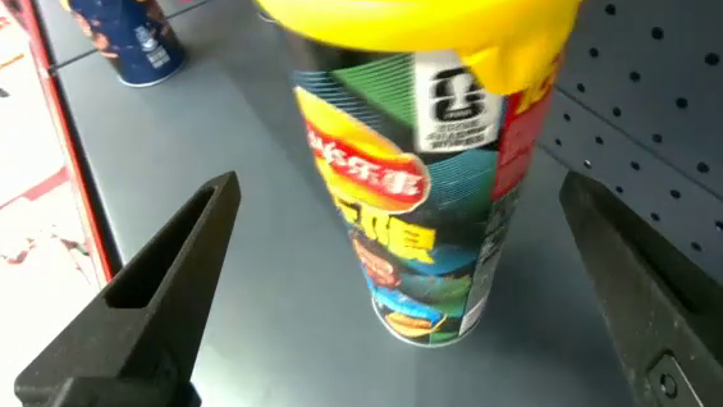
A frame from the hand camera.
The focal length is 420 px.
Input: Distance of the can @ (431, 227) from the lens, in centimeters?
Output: 12.1
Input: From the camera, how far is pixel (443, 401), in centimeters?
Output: 21.9
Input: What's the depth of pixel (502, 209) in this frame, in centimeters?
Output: 12.5
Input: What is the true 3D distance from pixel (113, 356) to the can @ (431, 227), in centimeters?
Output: 8.2
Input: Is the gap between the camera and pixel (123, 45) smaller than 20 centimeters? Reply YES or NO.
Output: NO.
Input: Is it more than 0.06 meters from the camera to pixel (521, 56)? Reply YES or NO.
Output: YES.
